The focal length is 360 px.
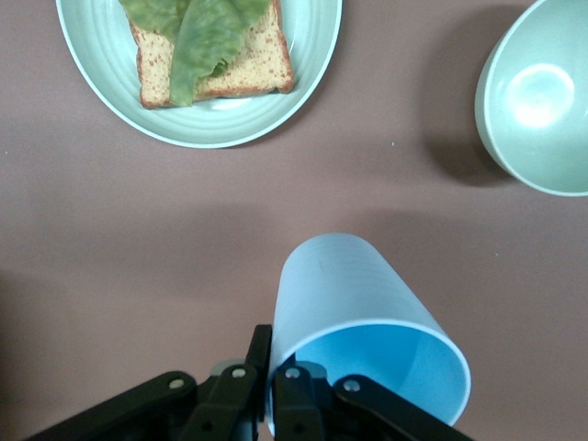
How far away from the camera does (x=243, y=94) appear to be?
0.265m

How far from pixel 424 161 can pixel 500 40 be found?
0.318 ft

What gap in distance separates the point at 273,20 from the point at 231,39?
1.36 inches

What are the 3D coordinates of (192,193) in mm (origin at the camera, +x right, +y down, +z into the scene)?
(-89, -26, 303)

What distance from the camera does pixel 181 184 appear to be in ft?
0.988

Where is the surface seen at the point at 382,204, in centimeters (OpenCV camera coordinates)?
(7.3, -1.7, 30.2)

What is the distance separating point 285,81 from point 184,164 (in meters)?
0.109

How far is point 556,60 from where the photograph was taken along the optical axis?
26.3 centimetres

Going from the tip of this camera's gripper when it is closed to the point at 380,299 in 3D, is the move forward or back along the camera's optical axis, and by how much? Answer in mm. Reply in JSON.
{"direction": "back", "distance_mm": 38}

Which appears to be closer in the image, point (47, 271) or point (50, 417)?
point (47, 271)

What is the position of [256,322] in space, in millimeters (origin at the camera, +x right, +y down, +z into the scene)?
(-37, 92, 332)

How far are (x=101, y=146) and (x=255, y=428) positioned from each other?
26.6cm

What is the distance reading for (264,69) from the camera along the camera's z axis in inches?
10.05

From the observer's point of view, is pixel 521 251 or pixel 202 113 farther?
pixel 521 251

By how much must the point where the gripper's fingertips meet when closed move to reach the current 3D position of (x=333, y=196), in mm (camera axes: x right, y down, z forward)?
(41, -86, 137)

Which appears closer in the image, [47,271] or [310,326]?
[310,326]

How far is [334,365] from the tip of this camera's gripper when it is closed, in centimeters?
4.1

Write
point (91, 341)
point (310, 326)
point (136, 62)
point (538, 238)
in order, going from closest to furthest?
1. point (310, 326)
2. point (136, 62)
3. point (538, 238)
4. point (91, 341)

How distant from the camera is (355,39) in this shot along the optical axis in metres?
0.270

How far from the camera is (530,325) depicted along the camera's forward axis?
327 millimetres

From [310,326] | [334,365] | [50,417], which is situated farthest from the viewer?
[50,417]

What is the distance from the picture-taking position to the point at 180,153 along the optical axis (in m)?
0.295

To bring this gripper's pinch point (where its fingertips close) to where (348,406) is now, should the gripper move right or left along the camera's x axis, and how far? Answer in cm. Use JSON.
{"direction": "right", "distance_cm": 2.6}

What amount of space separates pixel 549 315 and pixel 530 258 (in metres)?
0.061

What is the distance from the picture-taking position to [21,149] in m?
0.296

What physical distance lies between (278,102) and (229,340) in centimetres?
21.9

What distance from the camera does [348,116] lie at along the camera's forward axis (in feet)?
0.933
